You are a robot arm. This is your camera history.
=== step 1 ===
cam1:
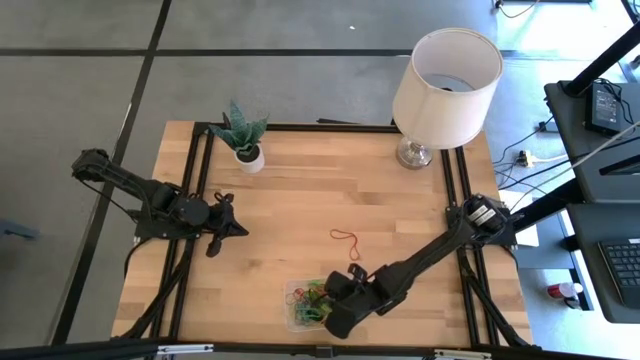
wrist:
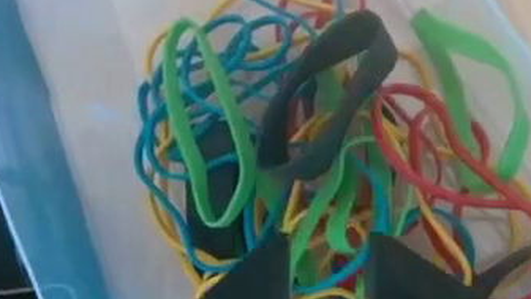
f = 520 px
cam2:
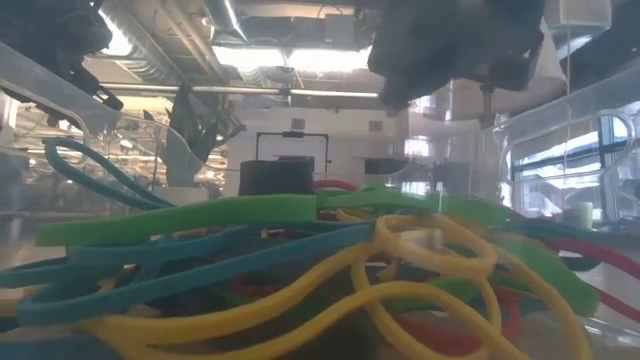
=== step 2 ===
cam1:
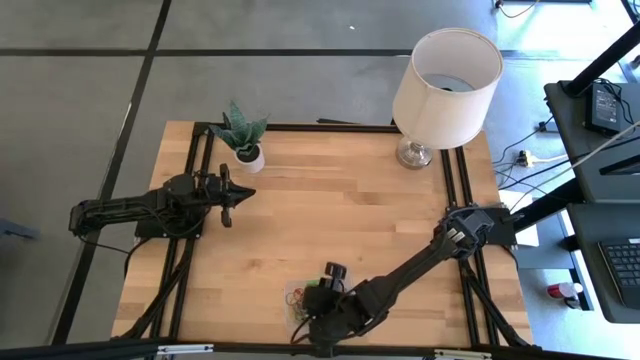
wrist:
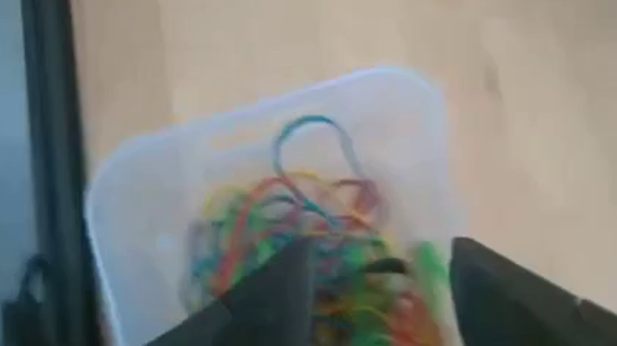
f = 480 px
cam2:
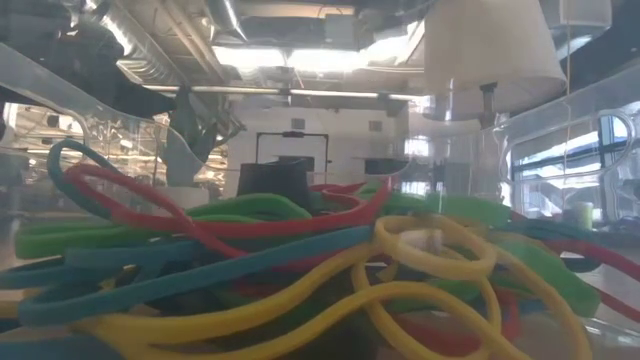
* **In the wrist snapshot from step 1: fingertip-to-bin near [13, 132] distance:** 0.188 meters
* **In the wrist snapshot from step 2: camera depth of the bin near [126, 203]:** 0.240 meters
